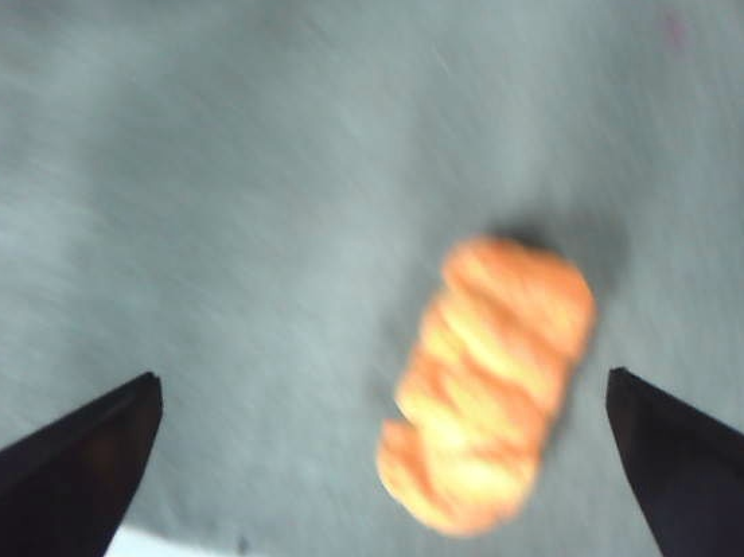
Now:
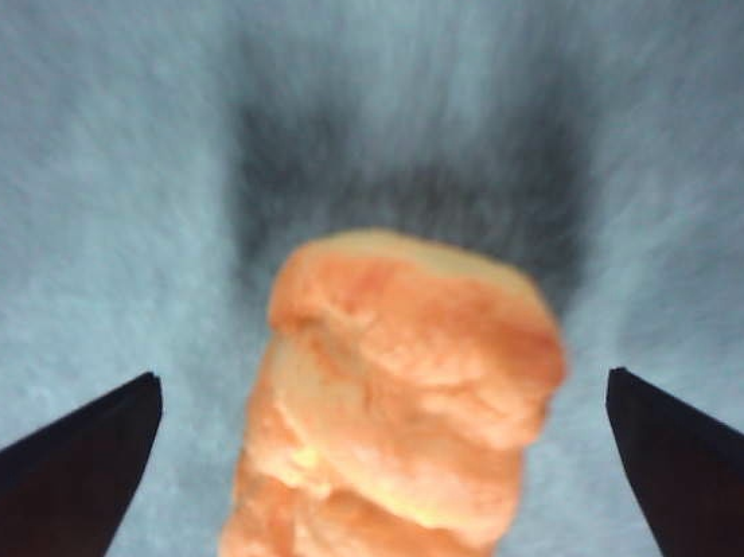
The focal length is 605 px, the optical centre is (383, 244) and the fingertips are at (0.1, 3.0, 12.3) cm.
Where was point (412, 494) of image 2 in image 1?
[506, 356]
